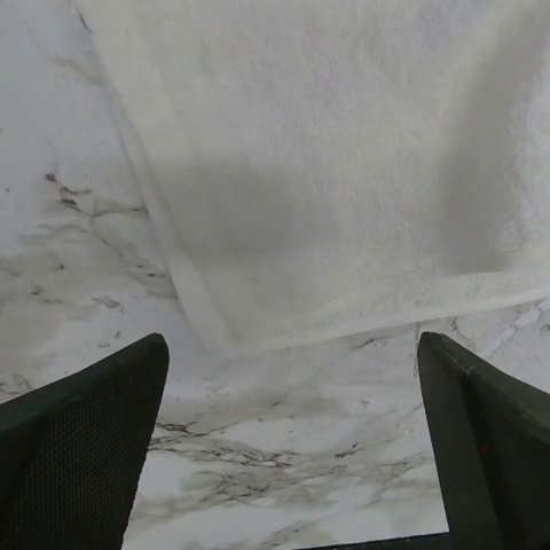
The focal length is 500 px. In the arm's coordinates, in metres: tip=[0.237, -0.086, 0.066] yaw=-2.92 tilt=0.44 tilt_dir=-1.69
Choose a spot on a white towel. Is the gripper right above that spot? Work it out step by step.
White towel: at (417, 159)
Where the gripper would land: (273, 263)
Offset right in the image ≈ 0.056 m
Offset up in the image ≈ 0.041 m
Image right, in the arm's axes = (cos(yaw), sin(yaw)) = (cos(-2.92), sin(-2.92)) = (-0.976, -0.220)
Image up, in the arm's axes = (-sin(yaw), cos(yaw)) = (0.220, -0.976)
Move = offset right · image right + offset up · image up = 0.056 · (-0.976, -0.220) + 0.041 · (0.220, -0.976) = (-0.046, -0.052) m
Target = tip + move = (0.237, -0.086) + (-0.046, -0.052) = (0.191, -0.138) m
Length of the move = √((-0.046)² + (-0.052)²) = 0.069 m
Lined up (within 0.02 m)? 0.069 ≥ 0.02, so no
